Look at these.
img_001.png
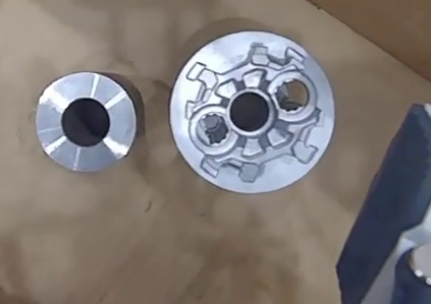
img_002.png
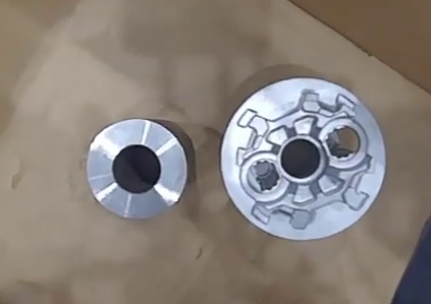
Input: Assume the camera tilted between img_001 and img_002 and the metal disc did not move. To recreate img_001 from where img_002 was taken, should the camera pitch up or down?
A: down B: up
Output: A
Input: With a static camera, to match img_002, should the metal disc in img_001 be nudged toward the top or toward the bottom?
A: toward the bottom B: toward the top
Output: A
